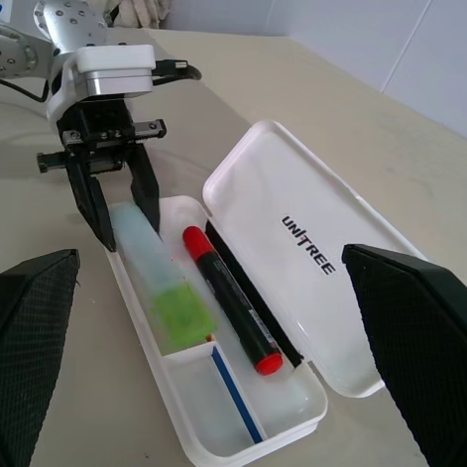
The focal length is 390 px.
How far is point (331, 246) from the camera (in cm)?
26.5
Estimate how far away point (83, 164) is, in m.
0.271
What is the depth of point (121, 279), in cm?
26.5
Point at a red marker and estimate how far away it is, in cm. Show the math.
Position in the image: (257, 340)
Edges: (221, 306), (243, 292)
Apparent span = √((243 − 221)² + (306 − 292)²) = 26 px
True span ≈ 1.8 cm
Distance = focal length × true span / apparent span = 390 × 1.8 / 26 = 27.0 cm
